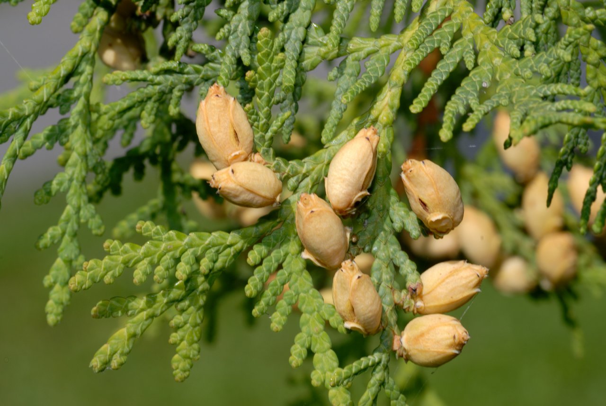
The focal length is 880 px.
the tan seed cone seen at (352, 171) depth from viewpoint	0.104 meters
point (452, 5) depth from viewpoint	0.122 meters
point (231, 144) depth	0.108 meters
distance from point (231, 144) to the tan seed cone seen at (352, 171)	0.015 meters
